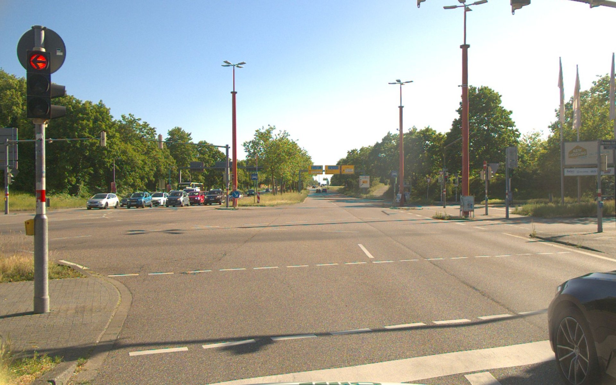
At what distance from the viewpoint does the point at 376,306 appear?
7134mm

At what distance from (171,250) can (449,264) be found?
275 inches

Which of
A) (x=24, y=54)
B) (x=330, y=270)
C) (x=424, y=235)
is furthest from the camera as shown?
(x=424, y=235)

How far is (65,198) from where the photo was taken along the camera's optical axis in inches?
2524

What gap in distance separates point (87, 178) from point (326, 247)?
61695mm

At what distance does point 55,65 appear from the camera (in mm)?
6593

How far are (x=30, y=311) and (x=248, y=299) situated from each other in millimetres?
2894

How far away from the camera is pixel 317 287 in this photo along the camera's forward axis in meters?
8.58

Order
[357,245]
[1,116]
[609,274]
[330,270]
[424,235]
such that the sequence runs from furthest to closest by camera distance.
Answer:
1. [1,116]
2. [424,235]
3. [357,245]
4. [330,270]
5. [609,274]

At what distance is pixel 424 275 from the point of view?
32.1 feet

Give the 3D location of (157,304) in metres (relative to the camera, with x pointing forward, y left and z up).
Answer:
(7.21, 2.17, -1.53)

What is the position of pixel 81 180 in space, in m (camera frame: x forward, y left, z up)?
(67.09, 29.96, 1.08)

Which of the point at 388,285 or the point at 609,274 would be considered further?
the point at 388,285

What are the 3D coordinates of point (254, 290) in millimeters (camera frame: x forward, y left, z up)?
(8436, 955, -1565)

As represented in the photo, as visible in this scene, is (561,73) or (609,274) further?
(561,73)

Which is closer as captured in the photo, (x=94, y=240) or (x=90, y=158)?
(x=94, y=240)

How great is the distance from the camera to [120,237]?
17294mm

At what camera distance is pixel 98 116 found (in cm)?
6381

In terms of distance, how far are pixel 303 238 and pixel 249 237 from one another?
1750 millimetres

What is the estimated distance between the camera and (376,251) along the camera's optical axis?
13.6 m

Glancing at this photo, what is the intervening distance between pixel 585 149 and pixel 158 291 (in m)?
33.8

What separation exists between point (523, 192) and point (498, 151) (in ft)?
22.6

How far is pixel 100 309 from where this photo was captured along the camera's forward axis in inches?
272
